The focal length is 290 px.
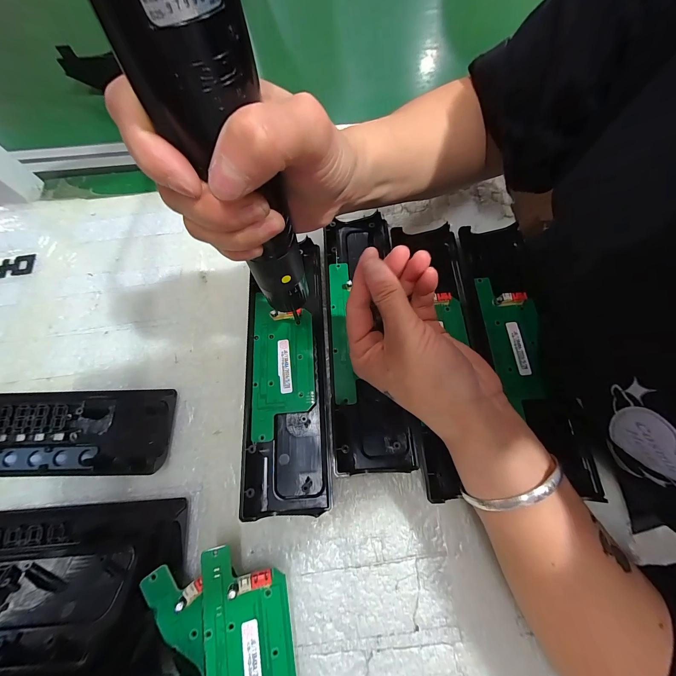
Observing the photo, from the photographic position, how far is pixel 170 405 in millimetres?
256

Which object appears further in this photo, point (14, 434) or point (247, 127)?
point (14, 434)

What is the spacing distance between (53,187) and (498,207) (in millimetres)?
538

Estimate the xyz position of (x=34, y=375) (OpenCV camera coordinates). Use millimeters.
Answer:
(-288, 36, 277)

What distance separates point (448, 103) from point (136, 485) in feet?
1.318

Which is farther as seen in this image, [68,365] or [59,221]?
[59,221]

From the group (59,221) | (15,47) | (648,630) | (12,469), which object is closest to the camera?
(648,630)

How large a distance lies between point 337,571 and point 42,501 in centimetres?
24.8

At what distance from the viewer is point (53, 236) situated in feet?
1.076

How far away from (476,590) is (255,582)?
158 millimetres

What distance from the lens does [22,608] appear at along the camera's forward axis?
193 mm

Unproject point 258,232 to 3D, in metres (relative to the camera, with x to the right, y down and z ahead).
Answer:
(-0.038, -0.050, 0.139)

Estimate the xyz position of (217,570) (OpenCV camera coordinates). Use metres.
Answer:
(-0.083, 0.160, 0.201)

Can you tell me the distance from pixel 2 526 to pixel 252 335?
242mm

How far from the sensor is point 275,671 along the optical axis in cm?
19.1

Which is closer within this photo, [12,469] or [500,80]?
[500,80]

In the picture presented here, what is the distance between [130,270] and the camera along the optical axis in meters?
0.311

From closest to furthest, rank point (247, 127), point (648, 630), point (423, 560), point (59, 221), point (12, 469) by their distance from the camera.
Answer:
point (247, 127)
point (648, 630)
point (423, 560)
point (12, 469)
point (59, 221)

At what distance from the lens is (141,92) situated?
0.098 meters

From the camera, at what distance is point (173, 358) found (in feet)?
0.910

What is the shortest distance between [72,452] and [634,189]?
1.750 ft

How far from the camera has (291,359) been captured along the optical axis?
0.867ft

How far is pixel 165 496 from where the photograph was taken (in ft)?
0.786
